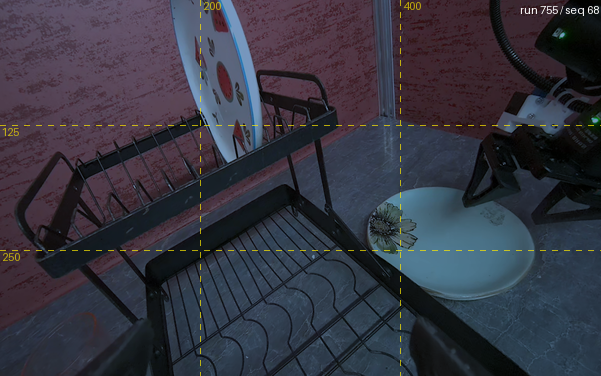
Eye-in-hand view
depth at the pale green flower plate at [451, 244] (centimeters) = 39.5
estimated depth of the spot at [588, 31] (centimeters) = 22.9
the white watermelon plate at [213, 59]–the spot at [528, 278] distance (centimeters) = 44.9
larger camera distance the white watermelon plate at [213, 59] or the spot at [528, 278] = spot at [528, 278]
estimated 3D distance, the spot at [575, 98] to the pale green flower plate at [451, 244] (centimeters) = 20.4
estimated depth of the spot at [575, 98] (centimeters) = 28.6
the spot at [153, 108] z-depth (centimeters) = 50.1
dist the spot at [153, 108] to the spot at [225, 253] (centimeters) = 30.8
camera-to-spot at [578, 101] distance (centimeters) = 28.3
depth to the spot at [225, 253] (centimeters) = 46.1
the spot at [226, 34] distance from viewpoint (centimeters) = 22.7
